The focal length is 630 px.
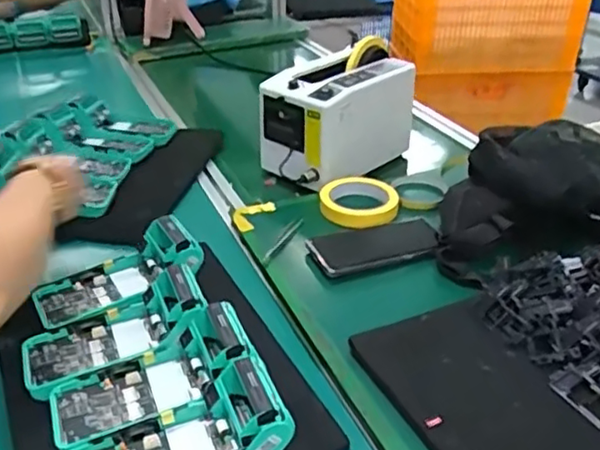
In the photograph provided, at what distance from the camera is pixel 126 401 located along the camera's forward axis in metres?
0.549

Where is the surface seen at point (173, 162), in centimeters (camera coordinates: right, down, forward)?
(-20.0, -10.0, 99.7)

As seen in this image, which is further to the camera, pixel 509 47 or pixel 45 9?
pixel 509 47

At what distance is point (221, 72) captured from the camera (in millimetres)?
1693

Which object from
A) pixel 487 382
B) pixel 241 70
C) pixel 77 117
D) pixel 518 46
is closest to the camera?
pixel 487 382

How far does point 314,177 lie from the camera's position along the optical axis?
0.897 meters

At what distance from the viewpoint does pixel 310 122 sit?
34.77 inches

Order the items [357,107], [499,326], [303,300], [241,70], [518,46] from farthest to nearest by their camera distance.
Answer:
[518,46], [241,70], [357,107], [303,300], [499,326]

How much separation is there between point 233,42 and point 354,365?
1215 millimetres

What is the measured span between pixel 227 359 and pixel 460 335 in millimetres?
227

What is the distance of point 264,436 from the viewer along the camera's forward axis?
0.466 meters

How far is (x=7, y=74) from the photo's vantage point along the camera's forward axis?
1541mm

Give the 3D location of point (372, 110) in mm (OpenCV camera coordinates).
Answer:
(108, -171, 940)

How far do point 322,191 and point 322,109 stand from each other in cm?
11.4

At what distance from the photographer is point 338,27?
203.9cm

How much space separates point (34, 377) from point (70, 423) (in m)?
0.070

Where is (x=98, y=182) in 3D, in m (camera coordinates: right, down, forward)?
(-0.285, -0.060, 0.890)

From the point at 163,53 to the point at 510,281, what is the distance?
1197 millimetres

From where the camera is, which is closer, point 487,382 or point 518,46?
point 487,382

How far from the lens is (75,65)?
1512mm

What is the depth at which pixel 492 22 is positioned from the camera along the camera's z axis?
8.567ft

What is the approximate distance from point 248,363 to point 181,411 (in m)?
0.077

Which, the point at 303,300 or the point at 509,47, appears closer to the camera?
the point at 303,300
